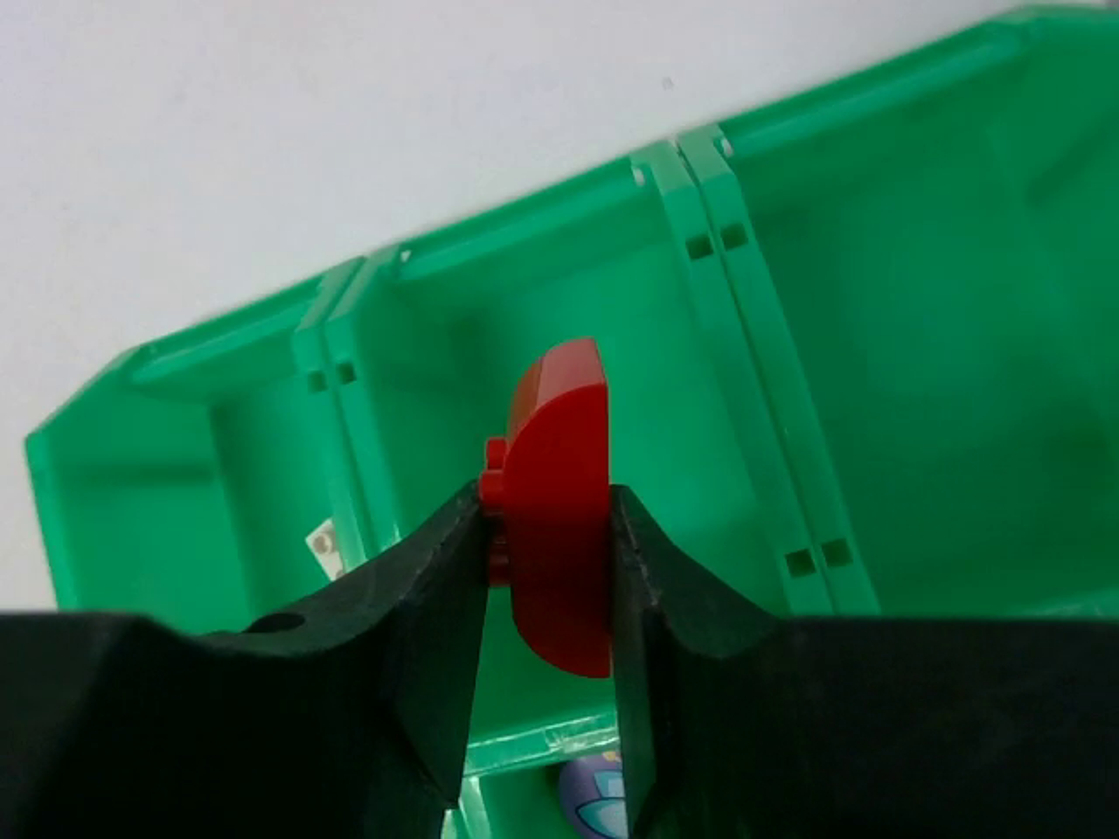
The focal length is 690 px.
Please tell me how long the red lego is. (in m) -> 0.062 m.
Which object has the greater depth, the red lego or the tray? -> The tray.
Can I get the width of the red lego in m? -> 0.024 m.
